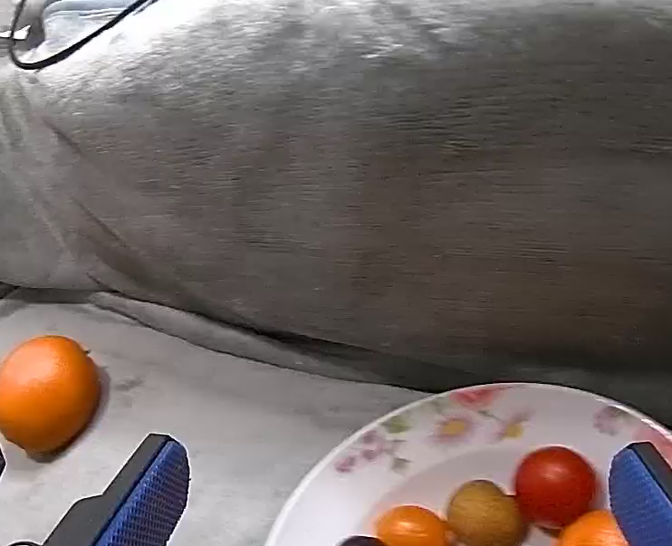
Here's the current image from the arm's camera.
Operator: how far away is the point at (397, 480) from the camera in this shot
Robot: 0.218 metres
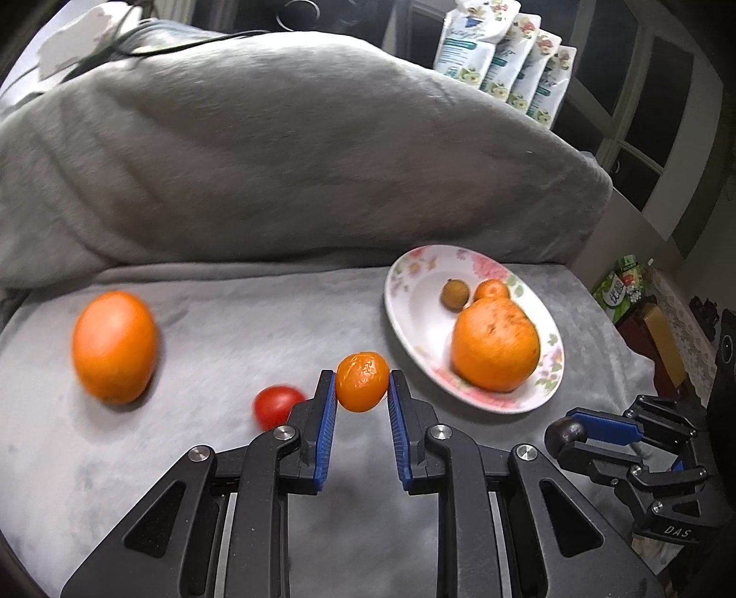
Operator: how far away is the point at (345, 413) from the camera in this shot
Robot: 0.171 metres
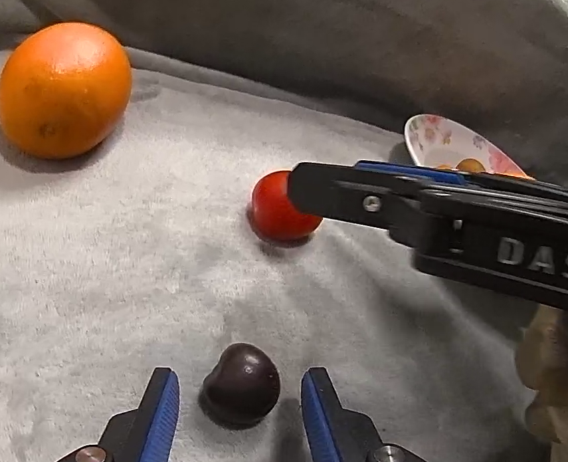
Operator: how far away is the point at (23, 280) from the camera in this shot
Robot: 0.122 metres
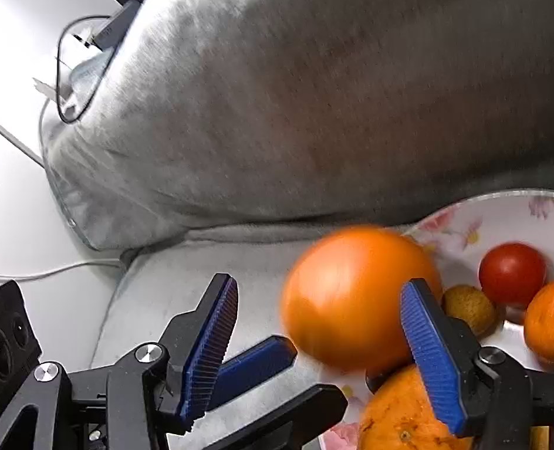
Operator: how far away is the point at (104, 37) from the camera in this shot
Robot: 0.296 metres
